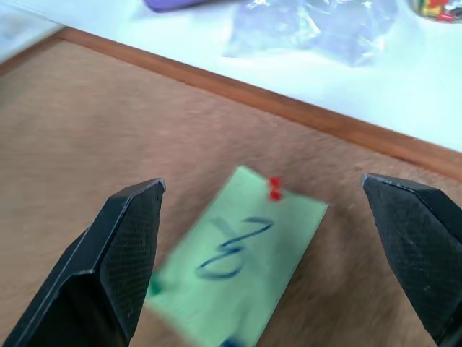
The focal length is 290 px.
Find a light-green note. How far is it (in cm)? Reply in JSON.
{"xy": [238, 275], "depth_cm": 12.8}
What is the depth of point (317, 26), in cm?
24.3
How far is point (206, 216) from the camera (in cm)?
14.8
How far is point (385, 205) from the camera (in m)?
0.088
